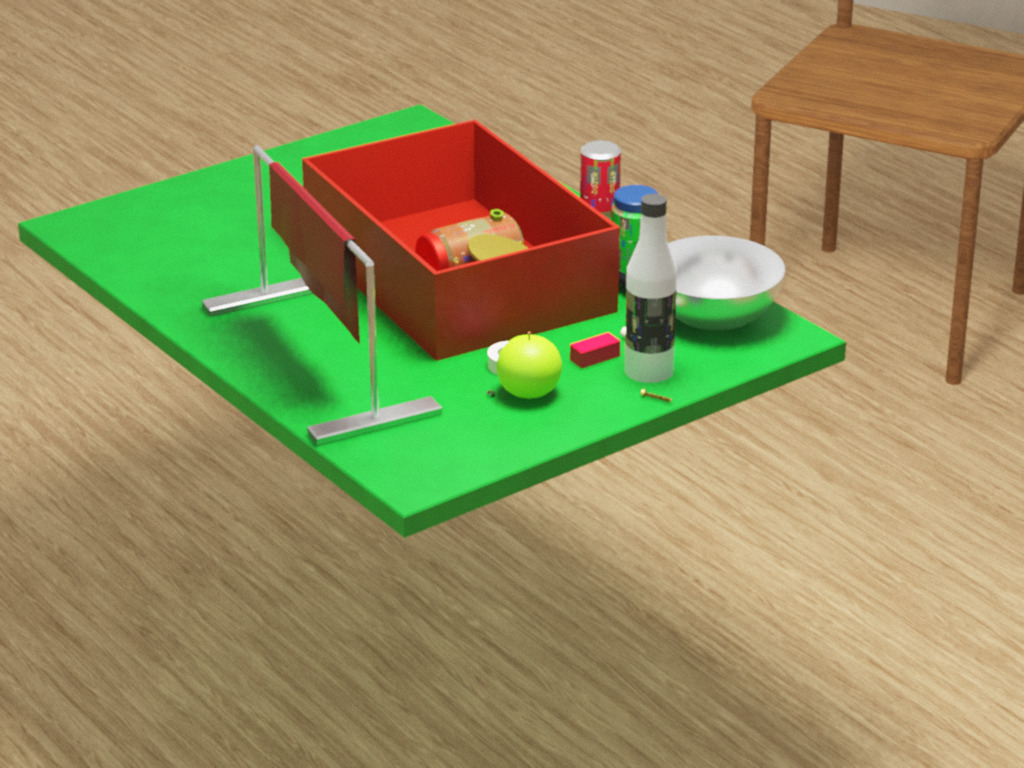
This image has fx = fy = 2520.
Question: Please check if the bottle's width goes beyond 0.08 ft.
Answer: Yes

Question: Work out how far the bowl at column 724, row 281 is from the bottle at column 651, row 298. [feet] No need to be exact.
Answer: 1 ft

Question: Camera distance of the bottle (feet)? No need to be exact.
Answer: 10 ft

